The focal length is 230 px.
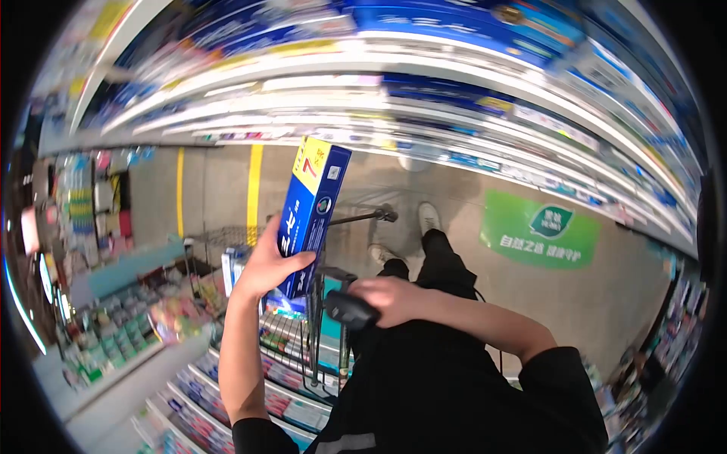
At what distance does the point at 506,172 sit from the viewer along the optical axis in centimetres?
89.3

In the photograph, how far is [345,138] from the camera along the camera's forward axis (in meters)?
1.012

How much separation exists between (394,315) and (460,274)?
278 mm

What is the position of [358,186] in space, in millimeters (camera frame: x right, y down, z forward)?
(-19, -258, 1401)

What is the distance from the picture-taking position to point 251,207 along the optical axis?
5.084 ft

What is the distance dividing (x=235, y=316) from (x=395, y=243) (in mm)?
1147

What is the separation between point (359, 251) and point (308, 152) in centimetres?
120.6

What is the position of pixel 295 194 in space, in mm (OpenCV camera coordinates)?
(-86, -45, 294)

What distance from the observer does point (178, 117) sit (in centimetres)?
57.5

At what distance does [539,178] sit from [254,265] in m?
1.149

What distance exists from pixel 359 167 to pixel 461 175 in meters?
0.601

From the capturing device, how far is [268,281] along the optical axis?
0.289m

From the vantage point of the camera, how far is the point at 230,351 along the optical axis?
0.845ft

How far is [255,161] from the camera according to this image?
145.8cm

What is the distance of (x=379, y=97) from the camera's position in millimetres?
416

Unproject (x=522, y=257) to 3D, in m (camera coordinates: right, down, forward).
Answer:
(1.034, 0.184, 1.231)

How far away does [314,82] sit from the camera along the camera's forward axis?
0.382 meters

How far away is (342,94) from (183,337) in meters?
1.526
